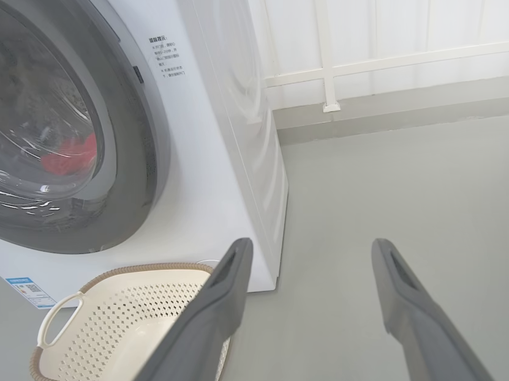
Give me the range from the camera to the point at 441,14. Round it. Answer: Approximately 99 cm.
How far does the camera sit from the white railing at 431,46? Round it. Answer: Approximately 104 cm.
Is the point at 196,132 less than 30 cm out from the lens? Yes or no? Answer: No.
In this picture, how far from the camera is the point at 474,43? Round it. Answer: Approximately 101 cm.
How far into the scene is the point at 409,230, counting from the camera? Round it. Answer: Approximately 65 cm.
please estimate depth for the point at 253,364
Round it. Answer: Approximately 52 cm.
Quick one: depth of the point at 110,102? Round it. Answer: Approximately 38 cm.
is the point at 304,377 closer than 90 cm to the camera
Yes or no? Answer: Yes.
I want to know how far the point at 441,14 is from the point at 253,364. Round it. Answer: Approximately 124 cm.
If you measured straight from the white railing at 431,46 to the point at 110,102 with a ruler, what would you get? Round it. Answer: Approximately 115 cm.
